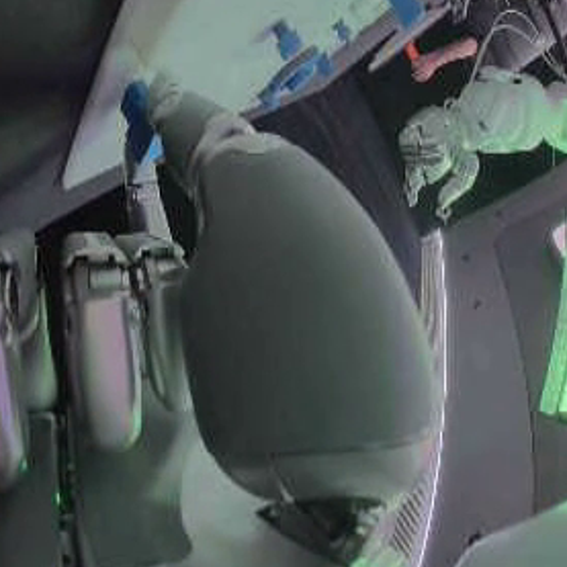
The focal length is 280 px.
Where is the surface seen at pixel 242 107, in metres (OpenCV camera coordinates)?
(-0.042, -0.161, 0.286)

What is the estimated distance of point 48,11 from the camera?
40 millimetres

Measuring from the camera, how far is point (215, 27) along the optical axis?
0.082m

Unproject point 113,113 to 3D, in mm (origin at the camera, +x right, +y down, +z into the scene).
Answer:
(-81, -65, 104)

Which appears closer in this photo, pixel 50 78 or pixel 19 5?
pixel 19 5

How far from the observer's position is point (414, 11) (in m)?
0.114

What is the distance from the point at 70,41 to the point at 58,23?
0.011 m

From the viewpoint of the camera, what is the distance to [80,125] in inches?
3.74

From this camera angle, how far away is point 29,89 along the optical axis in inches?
2.26

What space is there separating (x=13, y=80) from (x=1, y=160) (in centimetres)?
4.6

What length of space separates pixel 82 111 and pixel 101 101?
17 mm

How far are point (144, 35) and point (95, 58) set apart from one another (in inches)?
1.07

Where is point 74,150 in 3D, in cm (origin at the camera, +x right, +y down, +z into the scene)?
(-10.8, -5.3, 10.8)

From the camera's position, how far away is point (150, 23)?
6.3 cm

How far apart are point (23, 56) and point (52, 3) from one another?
19 mm

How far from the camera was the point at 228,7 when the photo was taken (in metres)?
0.075

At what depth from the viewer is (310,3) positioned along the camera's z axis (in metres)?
0.115

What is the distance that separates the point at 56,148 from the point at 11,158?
28mm

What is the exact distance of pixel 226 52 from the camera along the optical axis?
0.352 ft
